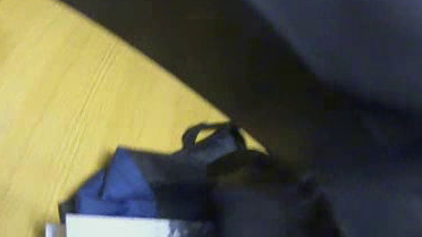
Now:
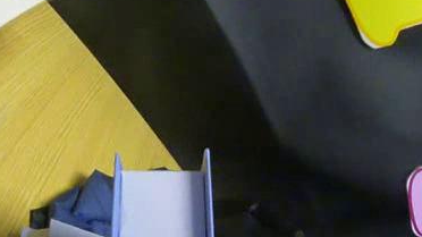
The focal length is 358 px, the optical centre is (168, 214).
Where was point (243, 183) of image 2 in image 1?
[287, 127]
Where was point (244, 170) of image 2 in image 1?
[286, 112]
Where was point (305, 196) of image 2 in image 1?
[364, 128]
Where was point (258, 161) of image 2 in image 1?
[304, 98]
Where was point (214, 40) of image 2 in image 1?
out of view
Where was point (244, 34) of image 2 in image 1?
out of view
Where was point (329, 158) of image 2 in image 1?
[379, 85]
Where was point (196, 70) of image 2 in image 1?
[208, 17]
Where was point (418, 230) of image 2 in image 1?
out of view
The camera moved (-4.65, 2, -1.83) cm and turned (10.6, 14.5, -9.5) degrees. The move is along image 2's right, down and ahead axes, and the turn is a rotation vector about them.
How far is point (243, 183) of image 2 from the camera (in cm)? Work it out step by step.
In image 1: (287, 127)
Lens distortion: too large to triangulate
Depth by eye ≈ 54.8 cm
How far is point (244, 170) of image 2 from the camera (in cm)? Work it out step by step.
In image 1: (286, 112)
Lens distortion: too large to triangulate
Depth by eye ≈ 52.5 cm
